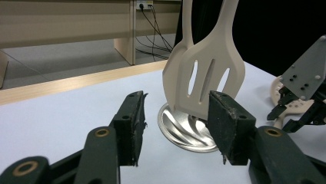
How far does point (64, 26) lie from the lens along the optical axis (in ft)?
4.12

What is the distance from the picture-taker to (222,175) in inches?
9.72

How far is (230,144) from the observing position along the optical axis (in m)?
0.08

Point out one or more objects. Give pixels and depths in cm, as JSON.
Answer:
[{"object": "beige slotted spatula", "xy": [209, 72], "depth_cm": 19.7}]

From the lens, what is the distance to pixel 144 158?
256 millimetres

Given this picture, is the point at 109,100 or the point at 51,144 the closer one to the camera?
the point at 51,144

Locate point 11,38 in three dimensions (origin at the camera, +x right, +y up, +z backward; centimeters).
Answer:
(-103.3, 36.4, -113.2)

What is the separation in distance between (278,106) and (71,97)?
0.42m

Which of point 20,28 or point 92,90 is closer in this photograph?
point 92,90

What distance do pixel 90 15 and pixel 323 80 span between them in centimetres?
145.9

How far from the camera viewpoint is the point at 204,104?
0.20 m

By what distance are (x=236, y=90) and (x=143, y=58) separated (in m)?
1.75

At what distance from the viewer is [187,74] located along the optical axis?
8.02 inches

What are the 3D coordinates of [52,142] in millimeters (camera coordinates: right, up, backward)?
(-174, -80, -261)

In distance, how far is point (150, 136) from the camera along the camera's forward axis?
293 mm

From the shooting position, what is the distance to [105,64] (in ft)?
5.61

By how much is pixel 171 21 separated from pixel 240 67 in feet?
5.49
